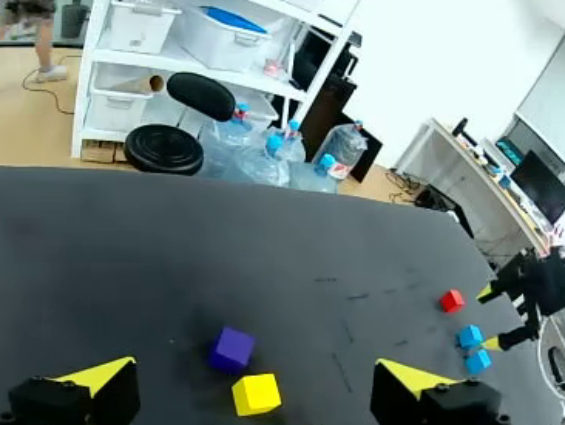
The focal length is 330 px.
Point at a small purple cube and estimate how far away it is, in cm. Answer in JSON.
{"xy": [233, 346], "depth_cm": 27.4}
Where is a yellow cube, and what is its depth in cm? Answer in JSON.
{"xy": [255, 393], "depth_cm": 25.2}
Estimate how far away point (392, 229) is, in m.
0.60
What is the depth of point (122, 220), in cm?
35.3
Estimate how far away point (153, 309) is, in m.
0.30
